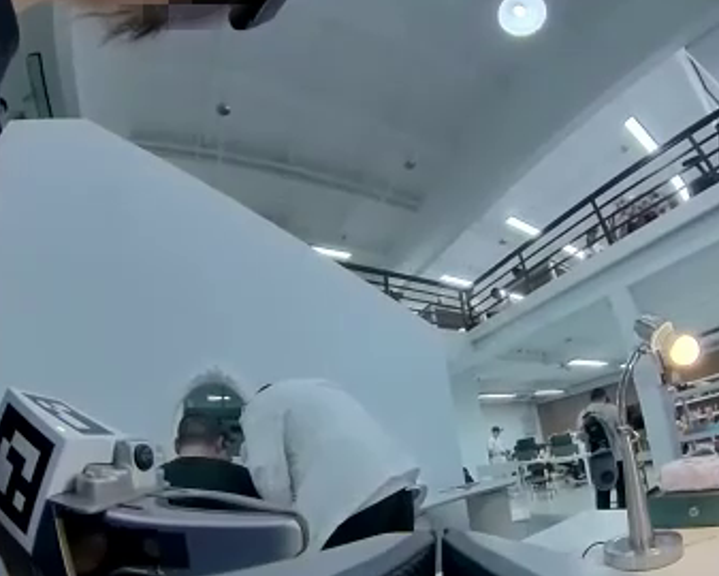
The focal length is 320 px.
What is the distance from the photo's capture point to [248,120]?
17.613ft

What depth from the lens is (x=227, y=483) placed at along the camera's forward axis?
1.024 m

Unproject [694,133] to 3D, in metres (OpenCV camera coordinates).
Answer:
(3.226, -1.909, 2.250)

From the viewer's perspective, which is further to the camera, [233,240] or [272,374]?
[233,240]

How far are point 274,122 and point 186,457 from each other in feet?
18.107

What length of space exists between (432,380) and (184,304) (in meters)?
1.816

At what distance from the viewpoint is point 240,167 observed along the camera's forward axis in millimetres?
6048

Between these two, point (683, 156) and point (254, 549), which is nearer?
point (254, 549)

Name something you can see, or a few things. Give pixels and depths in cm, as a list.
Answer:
- low dark box (707,510): 28.5 cm
- lamp (630,472): 36.8 cm

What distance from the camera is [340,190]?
6.641 meters

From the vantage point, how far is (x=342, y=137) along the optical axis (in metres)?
5.644

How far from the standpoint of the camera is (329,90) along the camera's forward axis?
4.937 m

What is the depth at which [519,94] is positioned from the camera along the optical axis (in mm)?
4323

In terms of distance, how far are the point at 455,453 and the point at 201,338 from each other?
194.7 cm

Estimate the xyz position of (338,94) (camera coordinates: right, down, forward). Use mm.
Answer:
(-417, -2983, 4998)

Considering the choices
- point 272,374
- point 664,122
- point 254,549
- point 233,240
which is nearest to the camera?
point 254,549

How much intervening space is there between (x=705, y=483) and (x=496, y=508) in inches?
60.60

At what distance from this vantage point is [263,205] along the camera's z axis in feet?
22.659
